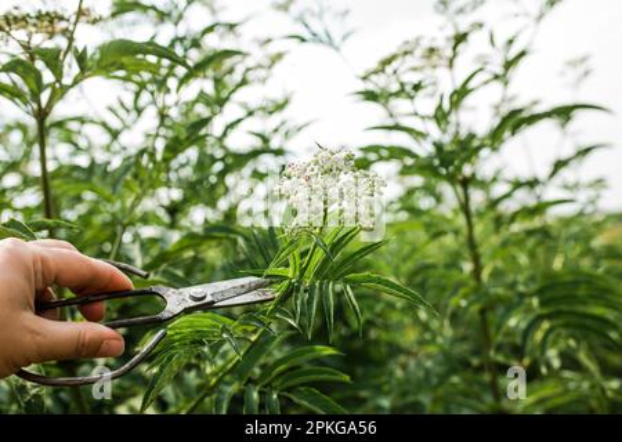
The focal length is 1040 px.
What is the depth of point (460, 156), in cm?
97.2
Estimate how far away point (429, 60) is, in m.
1.001
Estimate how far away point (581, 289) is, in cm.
104.3
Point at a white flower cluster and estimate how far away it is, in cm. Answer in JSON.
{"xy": [331, 192], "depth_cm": 65.5}
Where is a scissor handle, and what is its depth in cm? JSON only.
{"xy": [111, 325], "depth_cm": 70.1}
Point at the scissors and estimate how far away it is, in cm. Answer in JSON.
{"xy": [167, 314], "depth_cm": 72.3}
